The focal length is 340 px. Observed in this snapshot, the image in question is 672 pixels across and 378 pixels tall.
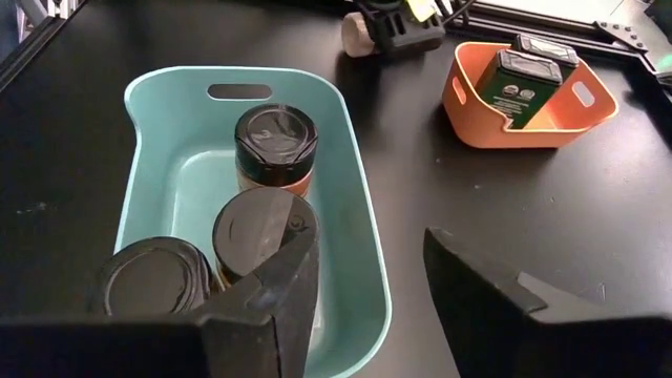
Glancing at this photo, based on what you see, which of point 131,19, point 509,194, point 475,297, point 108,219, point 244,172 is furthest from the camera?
point 131,19

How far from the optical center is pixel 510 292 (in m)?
0.065

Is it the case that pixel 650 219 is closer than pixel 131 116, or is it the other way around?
pixel 131 116

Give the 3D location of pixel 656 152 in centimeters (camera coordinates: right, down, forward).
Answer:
(37.2, -4.2, 39.2)

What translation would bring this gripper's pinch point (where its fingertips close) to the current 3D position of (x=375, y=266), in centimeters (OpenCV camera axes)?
(1.1, 2.3, 7.8)

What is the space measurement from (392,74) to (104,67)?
29.9cm

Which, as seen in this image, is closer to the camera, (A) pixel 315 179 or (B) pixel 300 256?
(B) pixel 300 256

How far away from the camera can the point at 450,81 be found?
347 millimetres

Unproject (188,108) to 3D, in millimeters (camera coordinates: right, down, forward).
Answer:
(-112, -61, 259)

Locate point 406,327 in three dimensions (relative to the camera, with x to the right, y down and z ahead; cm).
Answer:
(5.1, 9.8, 24.2)

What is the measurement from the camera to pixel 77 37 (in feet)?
1.150

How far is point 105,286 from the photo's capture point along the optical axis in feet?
0.425

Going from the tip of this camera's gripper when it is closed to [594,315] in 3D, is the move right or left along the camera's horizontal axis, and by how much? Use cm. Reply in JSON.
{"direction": "right", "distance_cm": 3.3}

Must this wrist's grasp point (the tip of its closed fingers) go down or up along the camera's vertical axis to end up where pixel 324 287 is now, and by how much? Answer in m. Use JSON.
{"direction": "down", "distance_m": 0.051}

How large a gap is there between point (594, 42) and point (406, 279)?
18.99 inches

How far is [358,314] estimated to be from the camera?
0.201 m

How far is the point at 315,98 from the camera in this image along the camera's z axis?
265mm

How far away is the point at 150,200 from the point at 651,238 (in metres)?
0.433

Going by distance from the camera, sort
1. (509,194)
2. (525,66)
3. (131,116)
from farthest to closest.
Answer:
(509,194), (525,66), (131,116)

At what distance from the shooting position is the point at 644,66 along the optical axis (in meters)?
0.469

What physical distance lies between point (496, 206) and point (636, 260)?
0.433 feet

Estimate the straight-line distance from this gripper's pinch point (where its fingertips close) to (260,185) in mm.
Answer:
87

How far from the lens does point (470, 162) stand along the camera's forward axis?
13.37 inches

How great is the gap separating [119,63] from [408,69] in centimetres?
31.1

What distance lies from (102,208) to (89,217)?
0.010m

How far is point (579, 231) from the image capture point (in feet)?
1.026
